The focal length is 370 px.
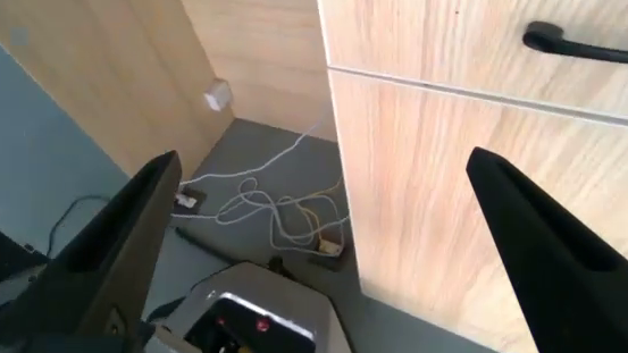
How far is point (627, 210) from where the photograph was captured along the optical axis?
387mm

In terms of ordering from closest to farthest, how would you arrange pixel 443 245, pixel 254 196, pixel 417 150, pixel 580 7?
pixel 580 7, pixel 417 150, pixel 443 245, pixel 254 196

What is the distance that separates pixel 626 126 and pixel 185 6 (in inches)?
44.68

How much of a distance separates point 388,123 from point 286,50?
0.766 metres

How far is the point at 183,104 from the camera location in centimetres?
124.9

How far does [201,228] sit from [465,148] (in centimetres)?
109.4

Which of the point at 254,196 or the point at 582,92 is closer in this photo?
the point at 582,92

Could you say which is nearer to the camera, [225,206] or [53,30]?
[53,30]

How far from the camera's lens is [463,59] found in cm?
31.2

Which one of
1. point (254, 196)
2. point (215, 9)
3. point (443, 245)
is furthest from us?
point (254, 196)

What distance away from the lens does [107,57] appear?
957mm

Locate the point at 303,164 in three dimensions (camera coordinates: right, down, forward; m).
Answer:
(-0.036, -0.045, 1.337)

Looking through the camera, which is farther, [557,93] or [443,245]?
[443,245]

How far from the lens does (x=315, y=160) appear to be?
52.50 inches

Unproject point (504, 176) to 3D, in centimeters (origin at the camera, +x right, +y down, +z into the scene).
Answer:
(5.6, 0.0, 11.1)

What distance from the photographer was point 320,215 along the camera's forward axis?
122.4 centimetres

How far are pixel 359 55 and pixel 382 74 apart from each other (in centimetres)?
2.9

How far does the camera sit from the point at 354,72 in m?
0.371

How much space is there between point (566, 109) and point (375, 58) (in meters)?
0.164

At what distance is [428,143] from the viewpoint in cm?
41.7

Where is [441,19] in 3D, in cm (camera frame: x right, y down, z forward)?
(9.8, -12.1, 29.1)

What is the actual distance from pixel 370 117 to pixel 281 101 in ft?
3.048

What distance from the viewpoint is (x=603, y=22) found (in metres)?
0.250
